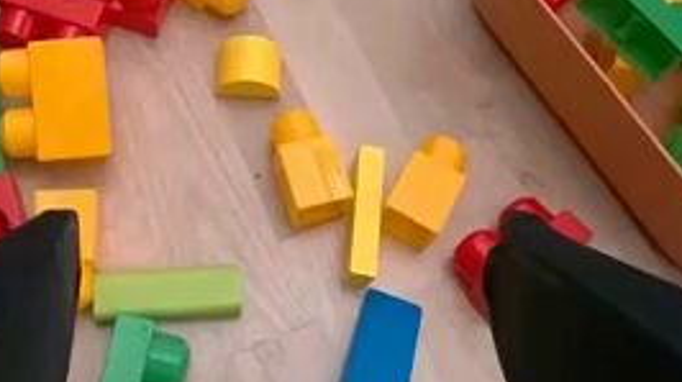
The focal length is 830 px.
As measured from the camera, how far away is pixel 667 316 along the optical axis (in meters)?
0.08

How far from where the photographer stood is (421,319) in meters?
0.44

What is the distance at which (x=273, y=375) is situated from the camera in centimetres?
43.4

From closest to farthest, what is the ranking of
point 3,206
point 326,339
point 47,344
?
1. point 47,344
2. point 3,206
3. point 326,339

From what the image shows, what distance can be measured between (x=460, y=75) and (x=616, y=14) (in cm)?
9.3

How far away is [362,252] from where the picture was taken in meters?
0.44

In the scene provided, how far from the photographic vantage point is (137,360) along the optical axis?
0.40m

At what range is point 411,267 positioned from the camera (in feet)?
1.53

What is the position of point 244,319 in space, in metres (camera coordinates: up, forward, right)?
(-0.066, 0.441, -0.051)

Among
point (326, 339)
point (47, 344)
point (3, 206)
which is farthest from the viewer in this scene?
point (326, 339)

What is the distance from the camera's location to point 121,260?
43.9 centimetres

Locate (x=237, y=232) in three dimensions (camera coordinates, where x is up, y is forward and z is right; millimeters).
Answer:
(-22, 455, -58)

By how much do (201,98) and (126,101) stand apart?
0.143ft

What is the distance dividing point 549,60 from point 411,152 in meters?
0.09

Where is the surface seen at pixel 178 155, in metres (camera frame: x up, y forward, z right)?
(0.020, 0.464, -0.093)

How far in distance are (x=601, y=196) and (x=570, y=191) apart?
1.8 cm

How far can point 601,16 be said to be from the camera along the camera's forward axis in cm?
50.0

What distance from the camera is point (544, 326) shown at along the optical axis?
9.6cm

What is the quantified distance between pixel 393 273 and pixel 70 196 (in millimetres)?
177

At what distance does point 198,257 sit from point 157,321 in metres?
0.04

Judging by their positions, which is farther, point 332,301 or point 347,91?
point 347,91

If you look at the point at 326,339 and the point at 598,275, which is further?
the point at 326,339
